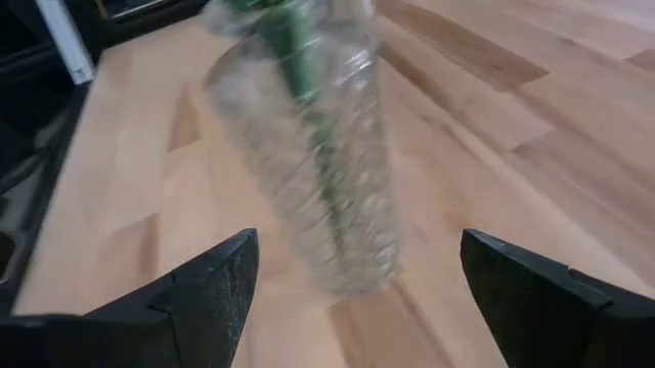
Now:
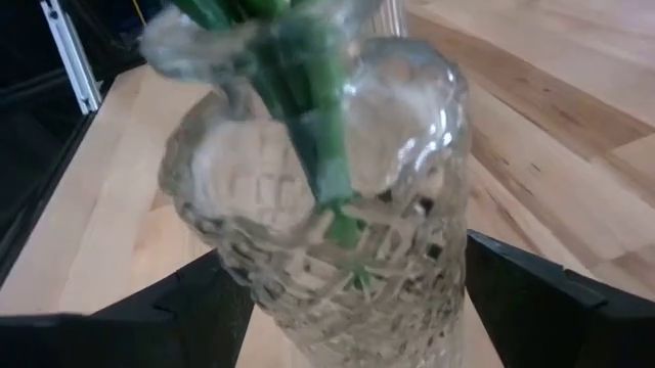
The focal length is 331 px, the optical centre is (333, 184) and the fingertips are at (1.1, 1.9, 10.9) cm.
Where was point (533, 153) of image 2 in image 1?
[468, 91]
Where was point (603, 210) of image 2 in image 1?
[510, 122]
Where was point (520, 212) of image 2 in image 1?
[458, 128]
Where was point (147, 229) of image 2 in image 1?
[169, 165]
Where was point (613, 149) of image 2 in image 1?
[520, 85]
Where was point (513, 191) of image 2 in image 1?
[454, 116]
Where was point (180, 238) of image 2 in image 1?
[200, 167]
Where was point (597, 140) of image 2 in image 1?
[510, 80]
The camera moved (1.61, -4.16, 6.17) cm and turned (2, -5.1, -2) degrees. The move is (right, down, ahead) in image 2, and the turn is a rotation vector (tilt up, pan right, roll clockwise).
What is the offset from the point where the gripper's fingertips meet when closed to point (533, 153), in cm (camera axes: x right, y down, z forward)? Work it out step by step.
In image 1: (468, 91)
Lens distortion: small
Corrected for the turn = (468, 91) rotated by (-2, 5.1, 2) degrees = (505, 105)
Shift in y = 105 - 153 = -48 px
Pixels from centre = 105 - 184 = -79 px
Depth = (focal length * move down - pixels from centre * move ahead) / shift = (331 * (-4.16) - (-79) * 6.17) / (-48) = (-1376.96 - (-487.43)) / (-48) = -889.53 / (-48) = 18.5 cm
Right of the camera: about 11.3 cm
Down from the camera: about -1.8 cm
Offset = (right, down, depth) - fingertips = (11.3, -1.8, 18.5) - (1.1, 1.9, 10.9) = (10.2, -3.7, 7.6) cm
Would closing now pinch that exact spot? no
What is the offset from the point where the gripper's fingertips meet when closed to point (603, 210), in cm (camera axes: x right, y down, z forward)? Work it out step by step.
In image 1: (510, 122)
Lens distortion: small
Corrected for the turn = (510, 122) rotated by (-2, 5.1, 2) degrees = (551, 138)
Shift in y = 138 - 210 = -72 px
Pixels from centre = 138 - 184 = -46 px
Depth = (focal length * move down - pixels from centre * move ahead) / shift = (331 * (-4.16) - (-46) * 6.17) / (-72) = (-1376.96 - (-283.82)) / (-72) = -1093.14 / (-72) = 15.2 cm
Right of the camera: about 12.6 cm
Down from the camera: about 1.2 cm
Offset = (right, down, depth) - fingertips = (12.6, 1.2, 15.2) - (1.1, 1.9, 10.9) = (11.5, -0.7, 4.3) cm
Would closing now pinch that exact spot? no
